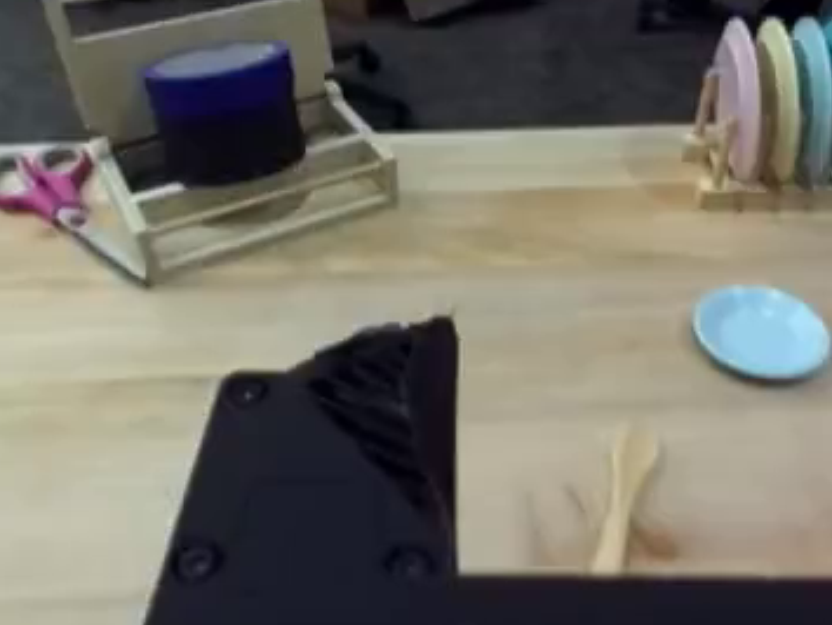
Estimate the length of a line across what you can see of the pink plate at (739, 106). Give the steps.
Actual span ≈ 11.0 cm
Edges: (731, 20), (745, 179)
Apparent span = √((745 − 731)² + (179 − 20)²) = 160 px
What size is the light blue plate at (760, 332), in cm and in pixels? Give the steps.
Actual span ≈ 8.0 cm
Edges: (694, 333), (828, 333)
Apparent span = 828 − 694 = 134 px
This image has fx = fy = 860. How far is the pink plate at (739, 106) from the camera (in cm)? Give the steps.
Depth = focal length × actual span / apparent span = 860 × 11.0 / 160 = 59.1 cm
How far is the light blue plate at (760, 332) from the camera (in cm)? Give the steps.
Depth = focal length × actual span / apparent span = 860 × 8.0 / 134 = 51.3 cm
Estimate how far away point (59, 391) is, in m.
0.49
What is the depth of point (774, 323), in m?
0.53
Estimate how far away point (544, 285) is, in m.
0.56
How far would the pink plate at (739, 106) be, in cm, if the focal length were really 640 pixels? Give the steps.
Depth = focal length × actual span / apparent span = 640 × 11.0 / 160 = 44.0 cm
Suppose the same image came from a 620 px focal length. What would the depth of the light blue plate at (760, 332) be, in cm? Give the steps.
Depth = focal length × actual span / apparent span = 620 × 8.0 / 134 = 37.0 cm
